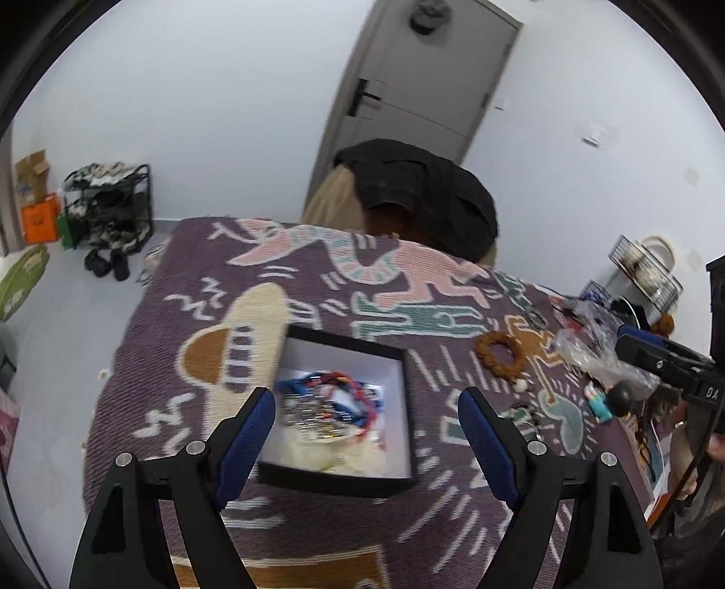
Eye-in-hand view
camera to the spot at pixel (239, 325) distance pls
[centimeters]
It's 26.9 centimetres away.

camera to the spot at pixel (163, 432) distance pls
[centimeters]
It's 16.3 centimetres away.

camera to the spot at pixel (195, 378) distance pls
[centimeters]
It's 21.0 centimetres away.

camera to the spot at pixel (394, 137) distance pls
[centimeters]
It's 138.5 centimetres away.

